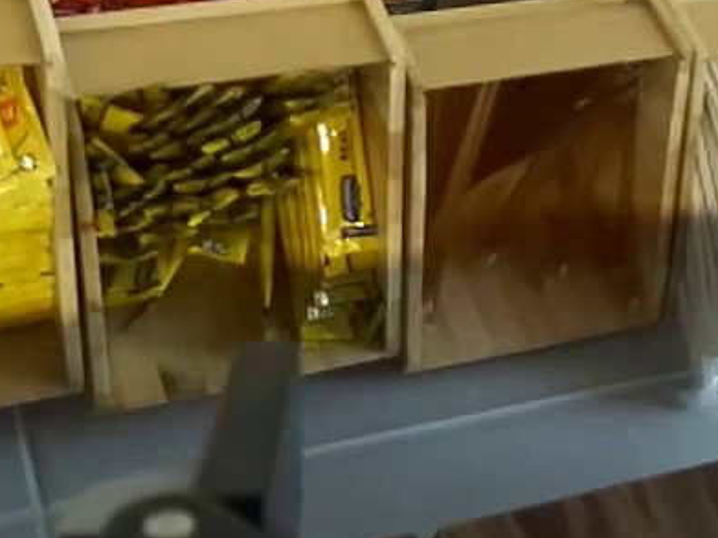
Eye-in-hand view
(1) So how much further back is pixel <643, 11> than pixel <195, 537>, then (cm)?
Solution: Around 59.0 centimetres
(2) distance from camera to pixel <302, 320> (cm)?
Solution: Around 69.6 centimetres
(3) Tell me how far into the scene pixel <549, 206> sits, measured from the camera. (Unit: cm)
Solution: Around 78.1 centimetres
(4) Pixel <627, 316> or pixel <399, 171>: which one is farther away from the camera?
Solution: Pixel <627, 316>
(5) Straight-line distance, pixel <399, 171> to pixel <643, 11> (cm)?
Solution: Around 16.2 centimetres
